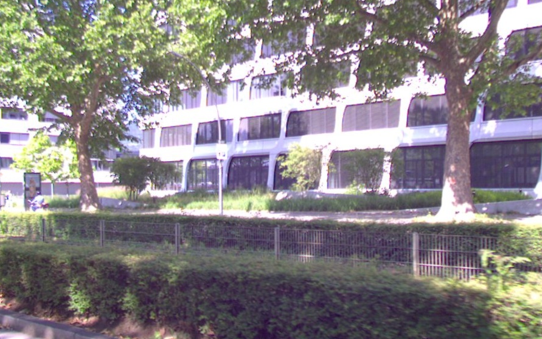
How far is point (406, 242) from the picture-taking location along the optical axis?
12.0m

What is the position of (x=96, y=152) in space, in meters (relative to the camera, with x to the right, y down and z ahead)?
(-11.51, -1.08, 39.95)

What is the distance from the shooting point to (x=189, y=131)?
6110 cm

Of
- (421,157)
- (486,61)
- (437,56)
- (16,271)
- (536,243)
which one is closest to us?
(16,271)

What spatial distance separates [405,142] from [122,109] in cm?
2214

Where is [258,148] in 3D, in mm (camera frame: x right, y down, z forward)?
(-1143, -1821, 54486)

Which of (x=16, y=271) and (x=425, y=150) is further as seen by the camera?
(x=425, y=150)

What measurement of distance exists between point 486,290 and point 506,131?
1330 inches

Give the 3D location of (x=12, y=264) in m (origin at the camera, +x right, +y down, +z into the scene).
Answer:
(-3.35, 1.20, 7.80)

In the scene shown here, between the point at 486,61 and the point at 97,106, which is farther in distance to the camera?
the point at 97,106

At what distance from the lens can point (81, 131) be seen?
1572 inches

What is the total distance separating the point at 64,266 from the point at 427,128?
1548 inches

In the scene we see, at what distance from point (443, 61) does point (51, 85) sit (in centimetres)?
2324

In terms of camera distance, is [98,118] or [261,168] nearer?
[98,118]

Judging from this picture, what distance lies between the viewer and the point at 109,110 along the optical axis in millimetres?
44364

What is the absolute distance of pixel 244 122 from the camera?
56020mm

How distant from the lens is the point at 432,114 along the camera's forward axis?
43.7m

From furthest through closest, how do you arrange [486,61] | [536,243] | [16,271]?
[486,61] → [536,243] → [16,271]

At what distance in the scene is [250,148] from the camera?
181ft

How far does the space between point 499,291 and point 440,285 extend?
88 centimetres

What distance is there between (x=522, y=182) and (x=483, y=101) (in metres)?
19.2

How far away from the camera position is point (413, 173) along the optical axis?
44.5m

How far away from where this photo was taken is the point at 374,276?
10.3 m
